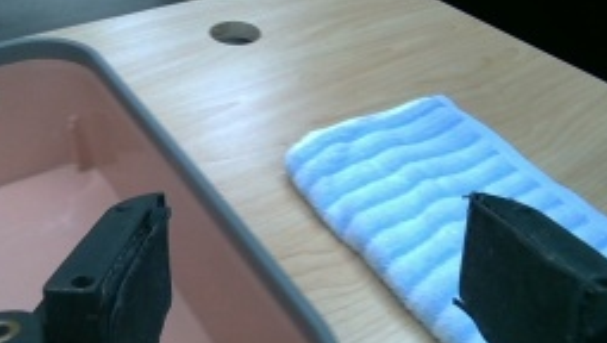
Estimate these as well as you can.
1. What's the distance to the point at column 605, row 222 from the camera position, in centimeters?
The point at column 605, row 222 has a depth from the camera of 33 cm.
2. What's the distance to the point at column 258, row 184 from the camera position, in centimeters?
The point at column 258, row 184 has a depth from the camera of 34 cm.
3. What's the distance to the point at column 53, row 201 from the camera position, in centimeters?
The point at column 53, row 201 has a depth from the camera of 30 cm.
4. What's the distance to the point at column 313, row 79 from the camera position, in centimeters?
The point at column 313, row 79 has a depth from the camera of 45 cm.
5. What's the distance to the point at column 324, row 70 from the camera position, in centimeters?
The point at column 324, row 70 has a depth from the camera of 46 cm.
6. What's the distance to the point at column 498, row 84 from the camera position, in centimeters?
The point at column 498, row 84 has a depth from the camera of 48 cm.
